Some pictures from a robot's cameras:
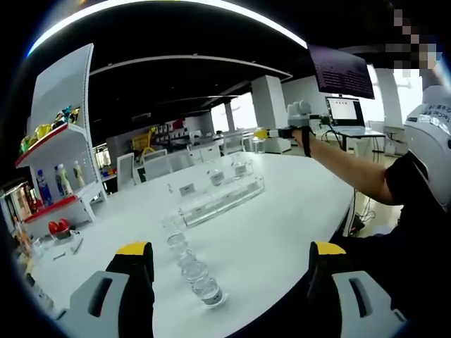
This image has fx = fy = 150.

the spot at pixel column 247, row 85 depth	4.78 m
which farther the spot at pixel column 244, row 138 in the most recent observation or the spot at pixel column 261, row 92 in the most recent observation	the spot at pixel column 261, row 92 in the most recent observation
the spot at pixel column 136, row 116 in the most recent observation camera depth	4.73 m
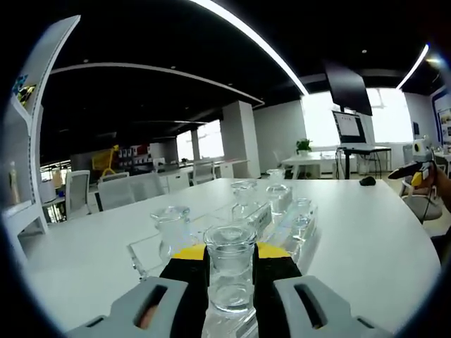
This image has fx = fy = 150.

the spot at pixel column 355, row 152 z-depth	0.66 m
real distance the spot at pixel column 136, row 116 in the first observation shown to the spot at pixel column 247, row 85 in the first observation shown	4.37 m
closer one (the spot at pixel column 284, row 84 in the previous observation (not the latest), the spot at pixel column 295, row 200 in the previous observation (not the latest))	the spot at pixel column 295, row 200 in the previous observation (not the latest)
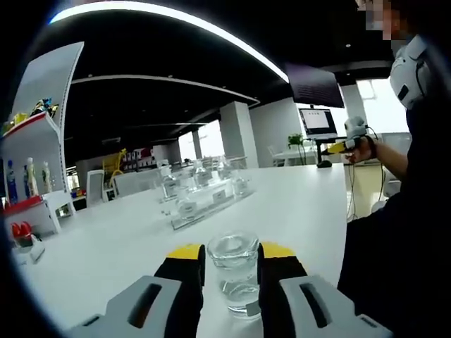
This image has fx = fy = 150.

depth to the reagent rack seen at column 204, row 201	0.40 m
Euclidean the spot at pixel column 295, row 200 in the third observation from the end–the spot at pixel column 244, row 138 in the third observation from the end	2.94 m
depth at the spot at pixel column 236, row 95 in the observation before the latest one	4.06 m
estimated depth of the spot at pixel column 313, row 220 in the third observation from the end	0.35 m
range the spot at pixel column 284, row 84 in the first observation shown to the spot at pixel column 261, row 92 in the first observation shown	1.51 m
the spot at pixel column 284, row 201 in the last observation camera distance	0.40 m
